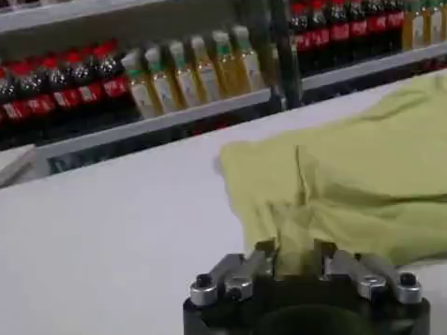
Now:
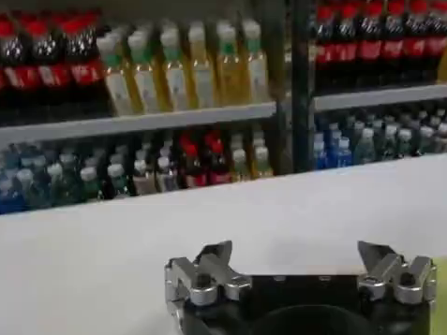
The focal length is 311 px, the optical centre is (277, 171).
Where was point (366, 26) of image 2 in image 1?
[334, 13]
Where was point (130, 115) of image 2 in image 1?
[153, 117]
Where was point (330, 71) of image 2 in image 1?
[310, 55]
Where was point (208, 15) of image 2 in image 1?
[203, 28]
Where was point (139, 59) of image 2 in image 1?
[155, 69]
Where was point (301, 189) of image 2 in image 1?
[294, 116]
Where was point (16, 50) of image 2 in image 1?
[61, 78]
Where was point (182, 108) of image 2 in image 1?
[194, 104]
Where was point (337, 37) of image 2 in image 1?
[312, 26]
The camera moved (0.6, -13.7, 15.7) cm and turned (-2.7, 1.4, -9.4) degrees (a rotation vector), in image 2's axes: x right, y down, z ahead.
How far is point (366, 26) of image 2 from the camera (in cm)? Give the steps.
Match in image 1: (334, 13)
Lens distortion: small
With the camera's turn undone = (334, 13) rotated by (2.7, -1.4, 9.4) degrees = (354, 6)
Parallax in y = 6 - 26 = -20 px
Pixels from centre = 6 - 171 = -165 px
Depth = (focal length * move down - pixels from centre * move ahead) / parallax = (311 * (-13.7) - (-165) * 15.7) / (-20) = (-4260.7 - (-2590.5)) / (-20) = -1670.2 / (-20) = 83.5 cm
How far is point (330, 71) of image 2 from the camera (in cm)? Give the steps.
Match in image 1: (310, 55)
Lens distortion: small
With the camera's turn undone = (310, 55) rotated by (2.7, -1.4, 9.4) degrees = (323, 45)
Parallax in y = 45 - 71 = -26 px
Pixels from centre = 45 - 171 = -126 px
Depth = (focal length * move down - pixels from centre * move ahead) / parallax = (311 * (-13.7) - (-126) * 15.7) / (-26) = (-4260.7 - (-1978.2)) / (-26) = -2282.5 / (-26) = 87.8 cm
